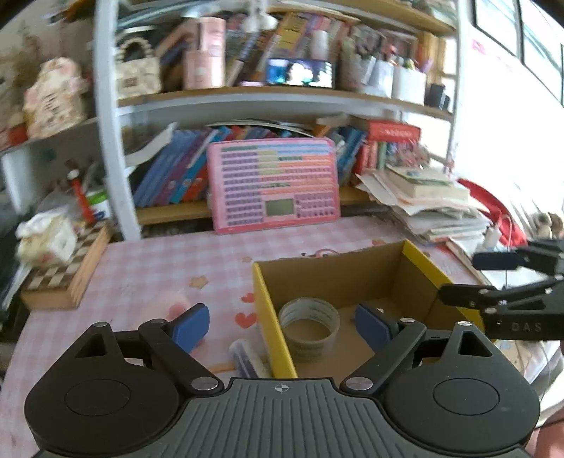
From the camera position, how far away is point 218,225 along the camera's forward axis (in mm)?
594

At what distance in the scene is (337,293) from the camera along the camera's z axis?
0.389 metres

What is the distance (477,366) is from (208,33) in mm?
593

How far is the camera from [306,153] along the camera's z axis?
627mm

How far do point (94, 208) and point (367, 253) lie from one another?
2.136ft

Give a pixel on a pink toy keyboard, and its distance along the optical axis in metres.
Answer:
(273, 185), 0.616 metres

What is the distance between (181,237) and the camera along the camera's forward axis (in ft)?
1.936

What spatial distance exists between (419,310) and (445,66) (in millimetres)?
772

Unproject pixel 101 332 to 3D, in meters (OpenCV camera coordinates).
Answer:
(-0.066, 0.033, 0.075)

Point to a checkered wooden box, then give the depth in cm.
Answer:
[63, 278], 36.6 cm

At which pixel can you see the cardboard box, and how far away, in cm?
[356, 278], 38.3 cm

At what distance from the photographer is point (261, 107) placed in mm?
714

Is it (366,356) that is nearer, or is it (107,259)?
(366,356)

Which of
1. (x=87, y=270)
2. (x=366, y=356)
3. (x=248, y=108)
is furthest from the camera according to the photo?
(x=248, y=108)

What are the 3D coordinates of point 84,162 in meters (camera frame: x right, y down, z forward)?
(-0.654, -0.264, 0.656)

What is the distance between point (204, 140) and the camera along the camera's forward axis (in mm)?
589

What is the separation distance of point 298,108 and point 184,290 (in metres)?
0.620

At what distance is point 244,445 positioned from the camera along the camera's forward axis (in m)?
0.040

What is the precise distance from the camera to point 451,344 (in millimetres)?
70

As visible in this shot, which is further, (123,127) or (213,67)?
(123,127)
